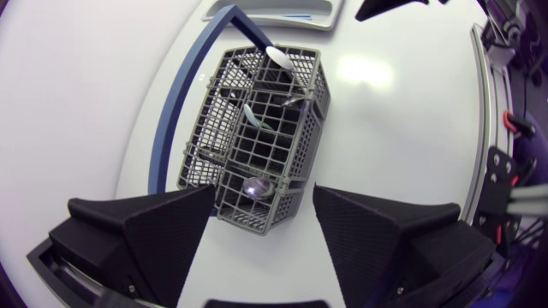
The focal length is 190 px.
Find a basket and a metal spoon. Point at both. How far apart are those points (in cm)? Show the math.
Basket: pixel (256, 128), depth ≈ 21.7 cm
Metal spoon: pixel (256, 186), depth ≈ 18.6 cm
Difference across the image ≈ 5.8 cm
Depth difference = 21.7 − 18.6 = 3.1 cm
Straight-line distance = √(difference across the image² + depth difference²) = √(5.8² + 3.1²) = 6.6 cm
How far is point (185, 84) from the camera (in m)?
0.14
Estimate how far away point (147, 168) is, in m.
0.48
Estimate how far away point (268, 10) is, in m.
0.42
